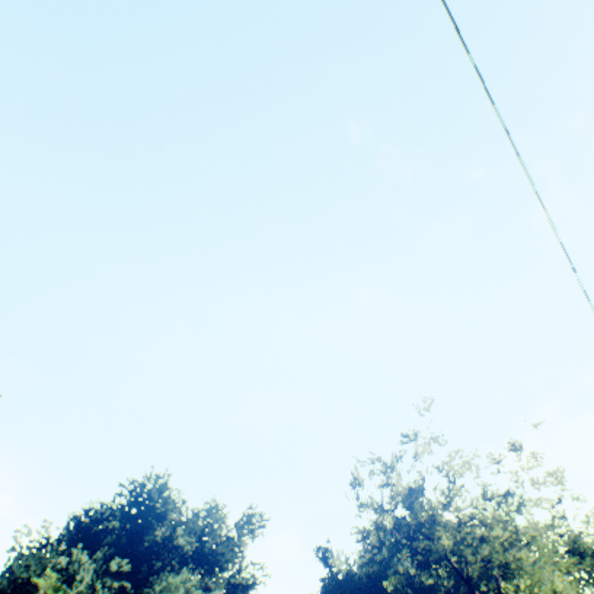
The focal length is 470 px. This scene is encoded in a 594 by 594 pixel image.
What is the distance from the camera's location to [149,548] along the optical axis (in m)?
50.4

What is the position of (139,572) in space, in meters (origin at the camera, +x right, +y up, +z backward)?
(-16.70, -30.37, -50.34)

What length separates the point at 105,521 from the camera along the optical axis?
186 feet

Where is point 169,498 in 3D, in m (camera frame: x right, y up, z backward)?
(-14.68, -24.51, -55.44)

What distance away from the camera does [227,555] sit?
52.0 m

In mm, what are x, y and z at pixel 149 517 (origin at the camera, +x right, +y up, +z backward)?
(-16473, -25789, -53519)

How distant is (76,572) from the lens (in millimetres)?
45495

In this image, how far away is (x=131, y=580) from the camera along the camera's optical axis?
4718cm

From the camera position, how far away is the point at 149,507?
177 feet

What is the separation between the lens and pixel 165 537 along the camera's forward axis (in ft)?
169

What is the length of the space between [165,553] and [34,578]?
45.7 feet

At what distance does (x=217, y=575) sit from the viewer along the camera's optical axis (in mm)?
48134

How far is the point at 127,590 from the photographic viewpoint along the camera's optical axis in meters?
46.9
